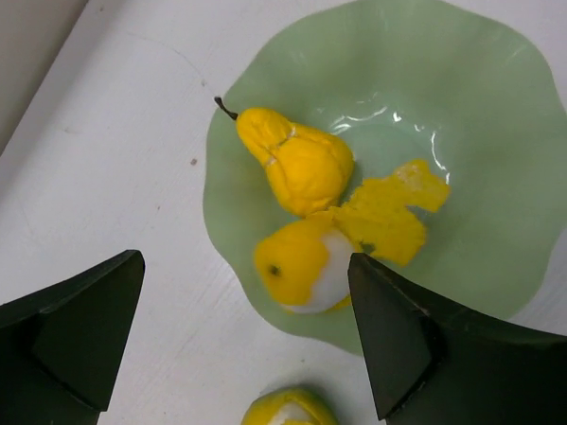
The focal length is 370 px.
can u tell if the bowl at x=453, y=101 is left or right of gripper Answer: right
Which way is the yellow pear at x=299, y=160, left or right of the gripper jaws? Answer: right
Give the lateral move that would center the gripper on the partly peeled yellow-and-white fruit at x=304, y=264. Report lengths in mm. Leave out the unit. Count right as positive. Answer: 31
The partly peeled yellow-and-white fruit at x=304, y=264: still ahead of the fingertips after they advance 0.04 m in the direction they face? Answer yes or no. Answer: no
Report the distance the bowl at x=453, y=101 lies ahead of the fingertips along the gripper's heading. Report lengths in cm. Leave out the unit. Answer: 13.9
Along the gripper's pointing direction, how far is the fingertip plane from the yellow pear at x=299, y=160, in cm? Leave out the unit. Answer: 10.1
